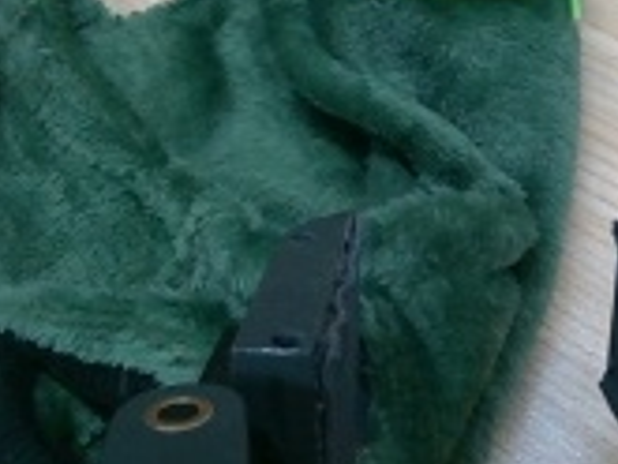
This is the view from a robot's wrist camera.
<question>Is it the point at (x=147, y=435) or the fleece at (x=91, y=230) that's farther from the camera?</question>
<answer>the fleece at (x=91, y=230)</answer>
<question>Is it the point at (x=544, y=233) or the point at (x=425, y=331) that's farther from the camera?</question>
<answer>the point at (x=544, y=233)</answer>
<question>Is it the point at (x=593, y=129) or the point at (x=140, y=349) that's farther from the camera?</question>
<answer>the point at (x=593, y=129)</answer>
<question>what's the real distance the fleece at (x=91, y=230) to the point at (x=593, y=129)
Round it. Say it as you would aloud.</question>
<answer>ten centimetres</answer>
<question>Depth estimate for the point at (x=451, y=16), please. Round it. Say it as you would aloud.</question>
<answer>fifteen centimetres</answer>
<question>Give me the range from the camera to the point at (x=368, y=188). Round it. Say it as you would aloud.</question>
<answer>fourteen centimetres</answer>
